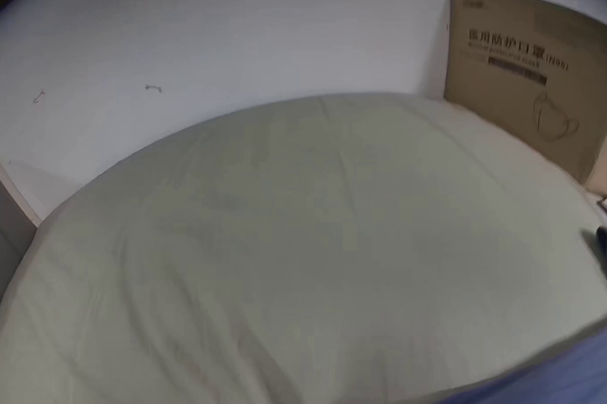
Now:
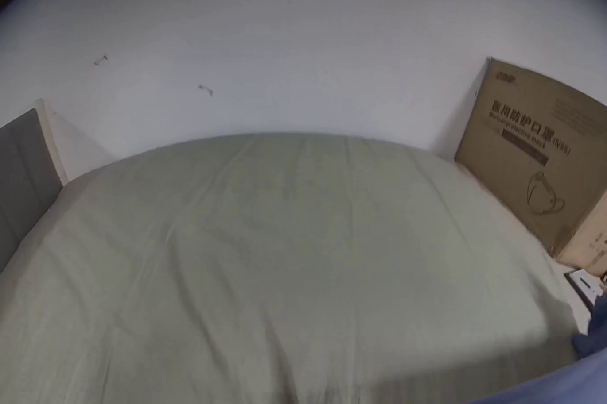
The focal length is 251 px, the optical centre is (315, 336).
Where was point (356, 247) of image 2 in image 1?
[357, 198]
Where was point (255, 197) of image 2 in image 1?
[218, 173]
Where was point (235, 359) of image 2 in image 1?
[203, 399]
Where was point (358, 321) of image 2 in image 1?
[382, 301]
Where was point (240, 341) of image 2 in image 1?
[207, 369]
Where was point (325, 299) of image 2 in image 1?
[326, 276]
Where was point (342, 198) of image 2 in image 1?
[326, 149]
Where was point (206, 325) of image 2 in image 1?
[162, 353]
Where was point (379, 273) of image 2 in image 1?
[397, 225]
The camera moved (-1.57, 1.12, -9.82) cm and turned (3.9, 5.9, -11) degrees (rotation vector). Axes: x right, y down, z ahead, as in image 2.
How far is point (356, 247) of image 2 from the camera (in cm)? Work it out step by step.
Same point in image 1: (357, 198)
Lens distortion: too large to triangulate
Depth by eye: about 33.3 cm
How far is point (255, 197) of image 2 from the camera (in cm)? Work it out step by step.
Same point in image 1: (218, 173)
Lens distortion: too large to triangulate
Depth by eye: about 38.0 cm
